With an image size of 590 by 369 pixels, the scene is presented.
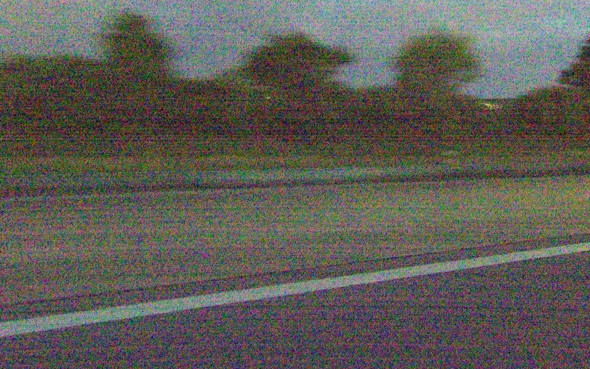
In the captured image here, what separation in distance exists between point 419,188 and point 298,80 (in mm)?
26271

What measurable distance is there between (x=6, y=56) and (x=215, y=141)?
34.4 feet

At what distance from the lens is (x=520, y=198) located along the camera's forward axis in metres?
7.50

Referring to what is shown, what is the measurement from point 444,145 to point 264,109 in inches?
514

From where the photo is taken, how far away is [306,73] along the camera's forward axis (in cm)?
3264

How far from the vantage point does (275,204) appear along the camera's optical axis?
5872 millimetres

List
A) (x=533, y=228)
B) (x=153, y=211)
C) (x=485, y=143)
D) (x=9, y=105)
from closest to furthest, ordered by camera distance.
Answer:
(x=153, y=211), (x=533, y=228), (x=9, y=105), (x=485, y=143)

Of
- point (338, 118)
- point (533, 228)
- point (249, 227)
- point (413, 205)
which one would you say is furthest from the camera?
point (338, 118)

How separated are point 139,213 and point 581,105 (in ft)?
148

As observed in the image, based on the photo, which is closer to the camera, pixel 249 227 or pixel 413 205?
pixel 249 227

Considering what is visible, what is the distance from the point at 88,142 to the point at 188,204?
78.8ft

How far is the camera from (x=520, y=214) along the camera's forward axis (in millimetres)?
7479

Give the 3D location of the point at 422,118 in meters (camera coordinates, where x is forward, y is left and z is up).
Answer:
(36.99, -8.61, 4.29)

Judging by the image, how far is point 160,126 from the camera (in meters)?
31.3

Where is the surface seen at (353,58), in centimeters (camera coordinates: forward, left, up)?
(3302, -355, 728)

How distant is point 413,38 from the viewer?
115 ft

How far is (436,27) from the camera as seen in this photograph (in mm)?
36270

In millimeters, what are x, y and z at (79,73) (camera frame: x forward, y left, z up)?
(27593, 10521, 5225)

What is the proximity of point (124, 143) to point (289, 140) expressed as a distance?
938cm

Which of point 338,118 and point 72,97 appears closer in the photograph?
point 72,97

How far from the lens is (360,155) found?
32.4 m

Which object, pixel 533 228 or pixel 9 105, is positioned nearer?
pixel 533 228

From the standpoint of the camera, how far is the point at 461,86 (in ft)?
125
